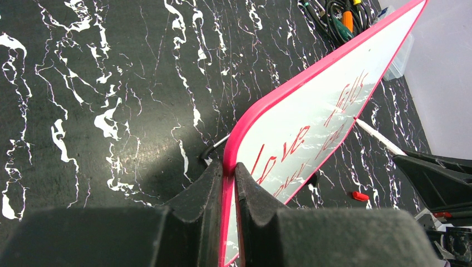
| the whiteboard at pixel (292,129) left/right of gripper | right |
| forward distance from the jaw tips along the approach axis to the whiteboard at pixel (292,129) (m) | 0.042 |
